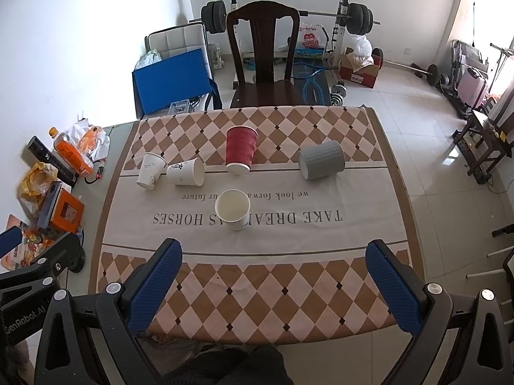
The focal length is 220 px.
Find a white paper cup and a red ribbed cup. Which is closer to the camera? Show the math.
White paper cup: at (234, 209), depth ≈ 49.3 cm
Red ribbed cup: at (240, 150), depth ≈ 55.9 cm
Compare the depths: 49.3 < 55.9
Closer: white paper cup
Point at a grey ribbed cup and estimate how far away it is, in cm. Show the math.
Location: (322, 160)
Edge pixels: (317, 145), (326, 176)
Span in the image = √((326 − 317)² + (176 − 145)²) = 32 px
Real span ≈ 8.3 cm
Distance = focal length × real span ÷ span in the image = 220 × 8.3 ÷ 32 = 57.1 cm
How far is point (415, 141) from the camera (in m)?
1.621
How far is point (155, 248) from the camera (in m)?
0.487
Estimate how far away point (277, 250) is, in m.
0.491
